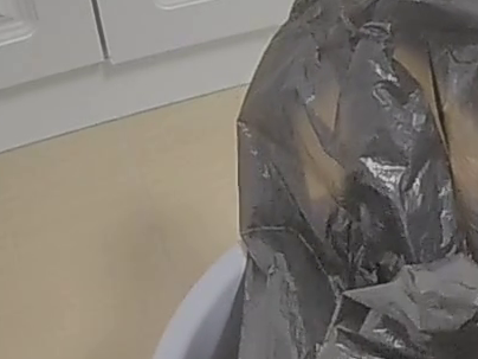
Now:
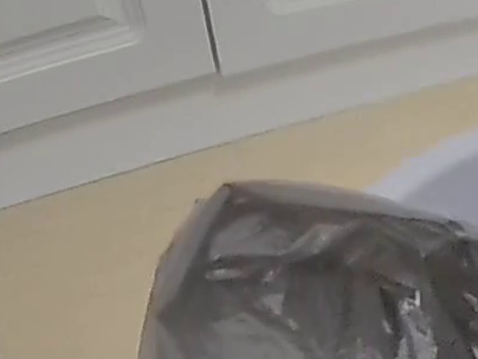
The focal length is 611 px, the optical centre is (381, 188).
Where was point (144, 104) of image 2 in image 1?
[37, 89]
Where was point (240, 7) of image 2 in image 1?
[128, 3]
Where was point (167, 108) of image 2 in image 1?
[58, 92]
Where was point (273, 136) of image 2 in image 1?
[158, 114]
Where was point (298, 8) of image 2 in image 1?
[183, 3]
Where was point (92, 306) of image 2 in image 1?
out of view
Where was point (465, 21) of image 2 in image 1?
hidden
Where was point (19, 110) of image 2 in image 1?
out of view
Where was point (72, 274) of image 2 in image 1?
out of view
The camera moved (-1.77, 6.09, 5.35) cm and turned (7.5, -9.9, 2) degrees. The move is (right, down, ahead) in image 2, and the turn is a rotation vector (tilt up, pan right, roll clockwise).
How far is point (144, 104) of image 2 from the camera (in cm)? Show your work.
Same point in image 1: (37, 89)
Lens distortion: too large to triangulate
Depth ≈ 49.4 cm
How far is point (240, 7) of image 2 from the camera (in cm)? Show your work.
Same point in image 1: (128, 3)
Lens distortion: too large to triangulate
Depth ≈ 46.8 cm
